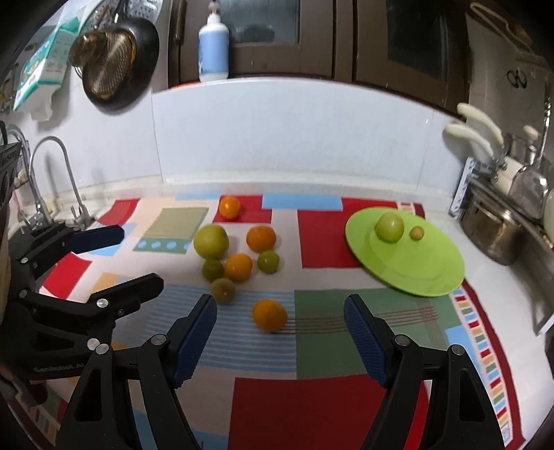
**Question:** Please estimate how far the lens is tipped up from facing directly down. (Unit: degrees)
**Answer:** ~56 deg

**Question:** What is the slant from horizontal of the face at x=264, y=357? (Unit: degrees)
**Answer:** ~0 deg

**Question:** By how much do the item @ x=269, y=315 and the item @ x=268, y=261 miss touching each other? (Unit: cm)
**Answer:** ~5.9 cm

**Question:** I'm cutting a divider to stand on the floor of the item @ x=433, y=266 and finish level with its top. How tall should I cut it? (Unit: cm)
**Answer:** ~1.5 cm

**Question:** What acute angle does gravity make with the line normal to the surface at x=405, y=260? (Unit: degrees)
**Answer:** ~1 deg

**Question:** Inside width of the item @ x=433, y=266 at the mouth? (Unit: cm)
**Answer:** ~19.5 cm

